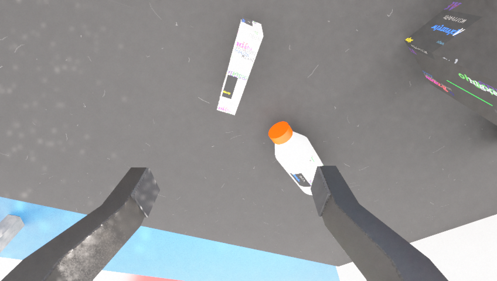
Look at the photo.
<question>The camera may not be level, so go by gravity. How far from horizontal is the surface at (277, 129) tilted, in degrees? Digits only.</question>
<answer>90</answer>
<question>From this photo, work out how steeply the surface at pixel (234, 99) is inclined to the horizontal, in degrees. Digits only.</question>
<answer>0</answer>
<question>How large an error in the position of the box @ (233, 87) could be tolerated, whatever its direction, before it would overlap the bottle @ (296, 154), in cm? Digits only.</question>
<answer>6.3</answer>
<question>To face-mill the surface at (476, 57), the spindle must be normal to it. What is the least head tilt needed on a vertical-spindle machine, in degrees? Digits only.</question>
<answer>90</answer>
